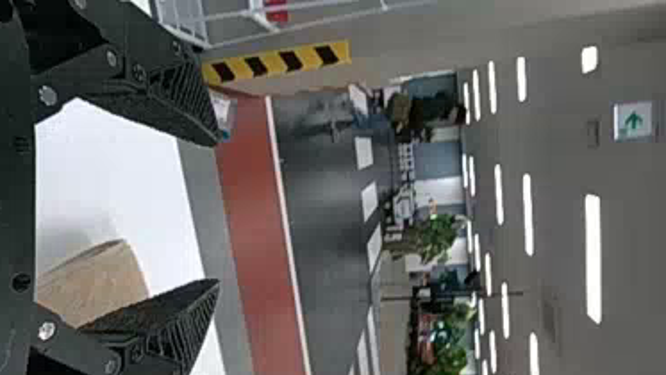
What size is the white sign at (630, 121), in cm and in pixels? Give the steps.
Actual size ≈ 23.1 cm
Edge pixels: (615, 121), (652, 121)
Size in pixels = 652 - 615 = 37 px
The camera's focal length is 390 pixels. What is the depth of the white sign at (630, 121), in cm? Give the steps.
Distance from the camera = focal length · actual size / size in pixels = 390 · 23.1 / 37 = 243.5 cm
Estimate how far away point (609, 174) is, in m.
3.355
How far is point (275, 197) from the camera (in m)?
2.943
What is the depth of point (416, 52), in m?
2.015
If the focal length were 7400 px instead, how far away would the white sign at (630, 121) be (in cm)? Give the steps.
Distance from the camera = focal length · actual size / size in pixels = 7400 · 23.1 / 37 = 4620.0 cm
